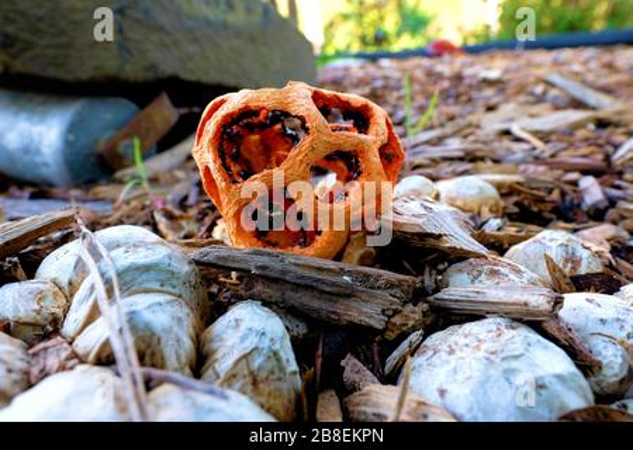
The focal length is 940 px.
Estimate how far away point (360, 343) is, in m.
0.326
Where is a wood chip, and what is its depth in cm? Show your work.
Pixel: (321, 288)
Edges: (194, 258), (428, 317)
Size in pixels = √((428 − 194)² + (317 − 258)²) = 241 px
True size ≈ 8.3 cm
Depth = focal length × true size / size in pixels = 940 × 8.3 / 241 = 32.4 cm
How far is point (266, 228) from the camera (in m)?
0.357
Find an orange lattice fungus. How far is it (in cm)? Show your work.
Pixel: (291, 162)
Edges: (201, 168), (401, 162)
Size in pixels = √((401 − 201)² + (168 − 162)²) = 200 px
True size ≈ 7.4 cm
Depth = focal length × true size / size in pixels = 940 × 7.4 / 200 = 34.8 cm
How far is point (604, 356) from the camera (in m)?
0.306
